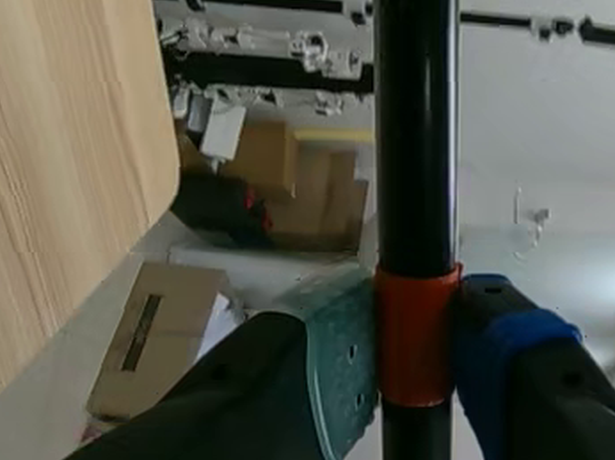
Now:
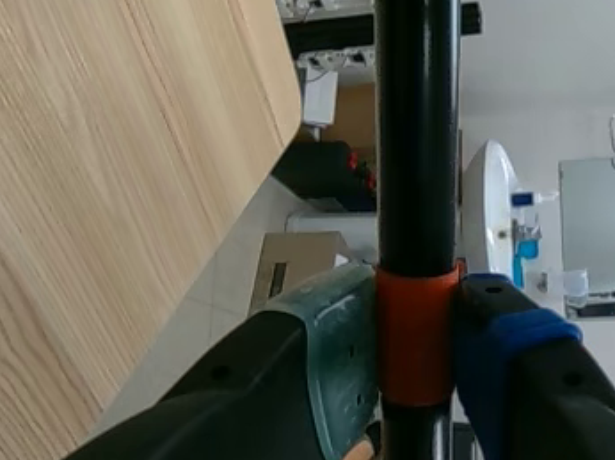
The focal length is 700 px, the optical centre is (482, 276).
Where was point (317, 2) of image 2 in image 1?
[233, 38]
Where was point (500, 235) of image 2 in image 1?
hidden
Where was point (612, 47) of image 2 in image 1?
[525, 125]
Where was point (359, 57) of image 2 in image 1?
[271, 97]
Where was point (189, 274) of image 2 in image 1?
[3, 378]
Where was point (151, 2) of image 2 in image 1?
[3, 78]
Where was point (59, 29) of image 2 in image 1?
out of view
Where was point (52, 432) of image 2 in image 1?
out of view
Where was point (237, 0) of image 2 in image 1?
[115, 72]
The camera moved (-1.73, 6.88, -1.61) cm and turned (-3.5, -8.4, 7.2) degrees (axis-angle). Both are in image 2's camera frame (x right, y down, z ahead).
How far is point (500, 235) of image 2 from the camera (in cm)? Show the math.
Same point in image 1: hidden, so can't triangulate
Depth ≈ 230.2 cm
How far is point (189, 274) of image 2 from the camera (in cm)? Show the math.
Same point in image 1: (3, 378)
Lens distortion: too large to triangulate
Depth ≈ 47.5 cm
